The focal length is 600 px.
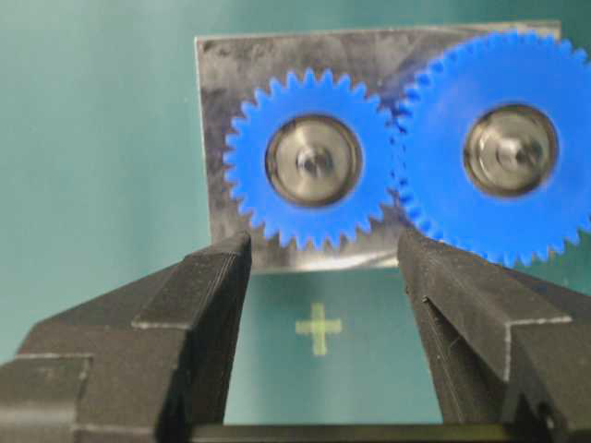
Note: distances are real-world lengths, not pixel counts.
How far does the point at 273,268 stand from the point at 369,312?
0.061 meters

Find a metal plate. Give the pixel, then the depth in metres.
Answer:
[222,65], 0.246 metres

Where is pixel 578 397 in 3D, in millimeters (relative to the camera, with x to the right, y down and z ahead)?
(37, 21, 77)

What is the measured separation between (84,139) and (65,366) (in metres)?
0.215

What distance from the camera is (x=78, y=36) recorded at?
10.57 inches

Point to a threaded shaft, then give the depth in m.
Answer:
[315,162], 0.201 m

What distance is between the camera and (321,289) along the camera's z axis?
0.290m

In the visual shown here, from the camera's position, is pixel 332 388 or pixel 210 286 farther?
pixel 332 388

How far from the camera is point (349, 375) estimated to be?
11.72 inches

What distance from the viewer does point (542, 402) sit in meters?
0.080

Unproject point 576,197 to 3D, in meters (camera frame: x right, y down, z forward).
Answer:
(0.104, -0.012, 0.218)

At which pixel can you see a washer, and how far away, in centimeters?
(284, 166), 21.4 centimeters

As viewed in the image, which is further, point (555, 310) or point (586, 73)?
point (586, 73)

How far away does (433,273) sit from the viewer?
12.4 centimetres

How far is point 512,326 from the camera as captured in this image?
89 millimetres

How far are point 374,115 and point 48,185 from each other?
0.159m

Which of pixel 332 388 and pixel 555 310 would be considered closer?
pixel 555 310

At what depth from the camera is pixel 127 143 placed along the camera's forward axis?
277mm

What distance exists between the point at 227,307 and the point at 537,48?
150 mm

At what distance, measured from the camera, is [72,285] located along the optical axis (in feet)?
0.945
